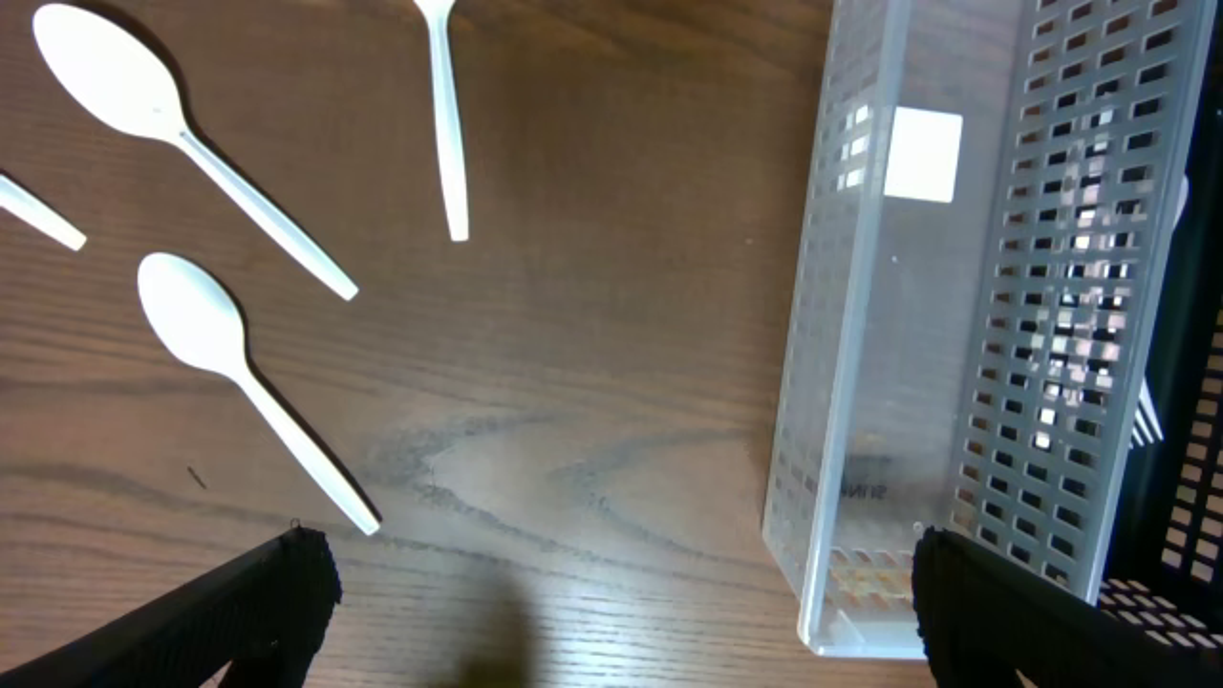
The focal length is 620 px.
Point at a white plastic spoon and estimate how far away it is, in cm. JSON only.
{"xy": [448, 153], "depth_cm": 29.8}
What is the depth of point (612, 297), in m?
0.315
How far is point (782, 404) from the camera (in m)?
0.322
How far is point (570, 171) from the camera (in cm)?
30.6
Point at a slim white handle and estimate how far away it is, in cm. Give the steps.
Location: (253, 201)
Endpoints: (182, 134), (352, 297)
Apparent span = √((352 - 182)² + (297 - 134)²) = 236 px
True span ≈ 10.4 cm
Distance from the camera = focal length × true span / apparent span = 620 × 10.4 / 236 = 27.3 cm
